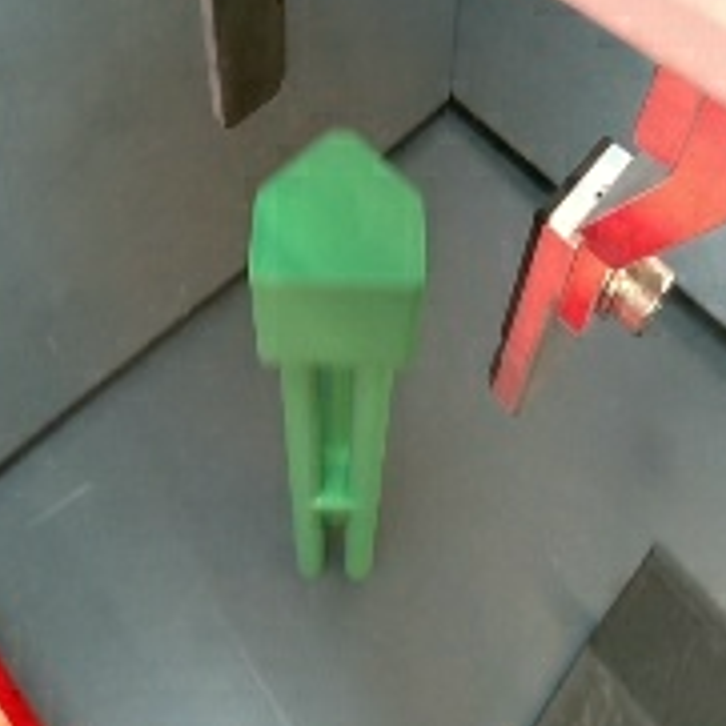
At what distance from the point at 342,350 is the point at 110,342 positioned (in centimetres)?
17.7

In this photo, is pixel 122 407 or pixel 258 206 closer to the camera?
pixel 258 206

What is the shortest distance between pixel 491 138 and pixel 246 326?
0.179 meters

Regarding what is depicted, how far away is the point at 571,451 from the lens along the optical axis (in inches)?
11.68

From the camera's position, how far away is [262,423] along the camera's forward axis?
11.59 inches

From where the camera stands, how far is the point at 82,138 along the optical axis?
10.88 inches

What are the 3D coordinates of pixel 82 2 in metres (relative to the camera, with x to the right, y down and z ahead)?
(-0.127, -0.122, 0.272)

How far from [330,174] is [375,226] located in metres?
0.016

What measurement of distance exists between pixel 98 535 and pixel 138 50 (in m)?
0.168

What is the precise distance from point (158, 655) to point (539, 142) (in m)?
0.286

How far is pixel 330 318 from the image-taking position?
147mm

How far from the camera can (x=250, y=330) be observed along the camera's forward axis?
12.48 inches

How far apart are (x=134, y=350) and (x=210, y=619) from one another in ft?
0.343

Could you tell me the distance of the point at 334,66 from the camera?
1.127 ft

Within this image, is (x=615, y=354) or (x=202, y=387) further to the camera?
(x=615, y=354)

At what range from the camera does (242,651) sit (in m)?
0.249

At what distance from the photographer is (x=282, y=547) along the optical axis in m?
0.269

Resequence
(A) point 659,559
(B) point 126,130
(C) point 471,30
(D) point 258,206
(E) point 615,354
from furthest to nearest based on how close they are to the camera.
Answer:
(C) point 471,30 → (E) point 615,354 → (B) point 126,130 → (A) point 659,559 → (D) point 258,206

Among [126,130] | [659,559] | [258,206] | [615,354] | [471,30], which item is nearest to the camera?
[258,206]

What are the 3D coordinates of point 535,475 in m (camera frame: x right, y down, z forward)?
(0.078, 0.038, 0.290)

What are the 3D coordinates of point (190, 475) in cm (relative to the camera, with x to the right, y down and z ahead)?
(-7.8, 3.8, 28.1)

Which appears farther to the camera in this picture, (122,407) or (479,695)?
(122,407)

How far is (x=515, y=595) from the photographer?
0.265 meters
